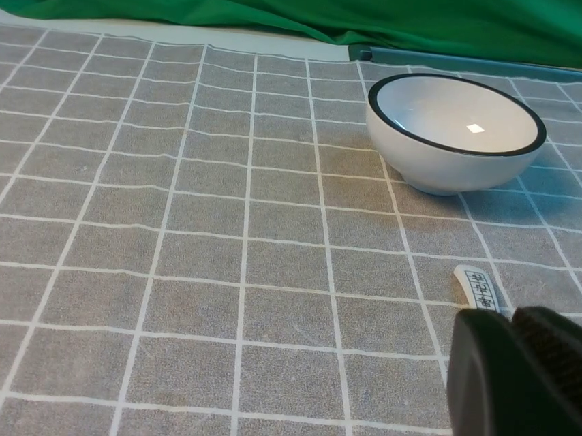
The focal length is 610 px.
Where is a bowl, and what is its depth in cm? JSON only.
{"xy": [458, 135], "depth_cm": 44.5}
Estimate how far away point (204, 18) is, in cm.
62.9
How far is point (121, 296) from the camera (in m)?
0.318
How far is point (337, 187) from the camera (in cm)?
42.1
